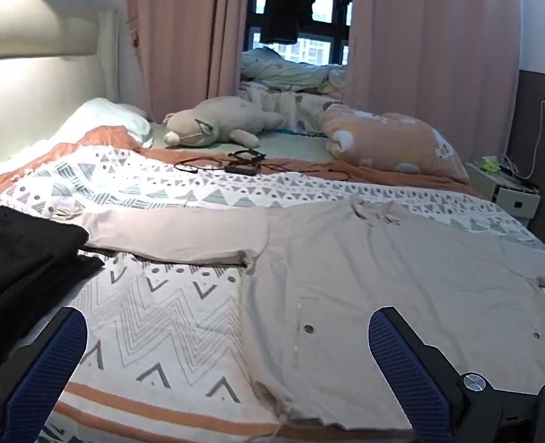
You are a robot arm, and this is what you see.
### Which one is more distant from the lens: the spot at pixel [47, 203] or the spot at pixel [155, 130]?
the spot at pixel [155, 130]

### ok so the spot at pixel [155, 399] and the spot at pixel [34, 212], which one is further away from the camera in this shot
the spot at pixel [34, 212]

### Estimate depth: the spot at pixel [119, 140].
1159 millimeters

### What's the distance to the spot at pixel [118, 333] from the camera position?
398 millimeters

